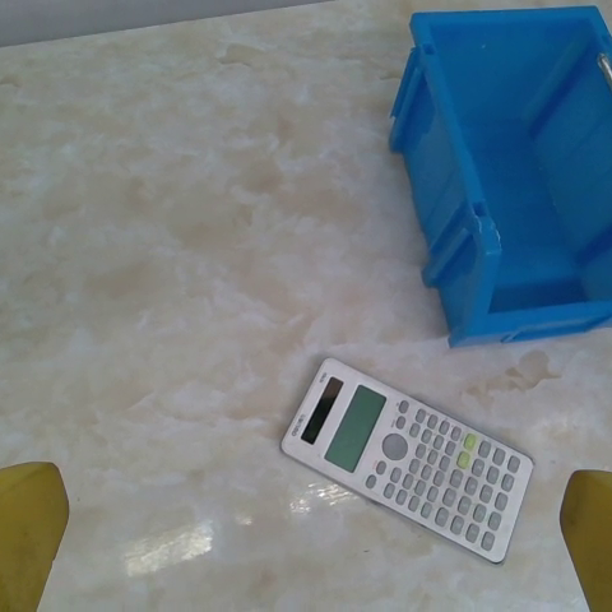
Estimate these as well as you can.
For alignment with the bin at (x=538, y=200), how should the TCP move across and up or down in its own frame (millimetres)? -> 205mm to the right and 38mm down.
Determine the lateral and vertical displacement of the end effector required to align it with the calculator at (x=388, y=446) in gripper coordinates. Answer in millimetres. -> 53mm to the right and 171mm down.
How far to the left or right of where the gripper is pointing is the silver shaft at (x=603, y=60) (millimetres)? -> 220mm to the right.
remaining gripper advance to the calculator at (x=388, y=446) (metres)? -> 0.208m.
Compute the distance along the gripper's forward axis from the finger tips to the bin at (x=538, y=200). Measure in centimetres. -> 38.5cm.
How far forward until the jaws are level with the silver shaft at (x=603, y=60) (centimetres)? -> 35.6cm.
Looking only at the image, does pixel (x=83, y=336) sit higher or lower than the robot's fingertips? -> Higher.
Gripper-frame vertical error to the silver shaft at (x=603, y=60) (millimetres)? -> 77mm up.
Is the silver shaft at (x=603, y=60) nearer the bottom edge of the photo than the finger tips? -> No.
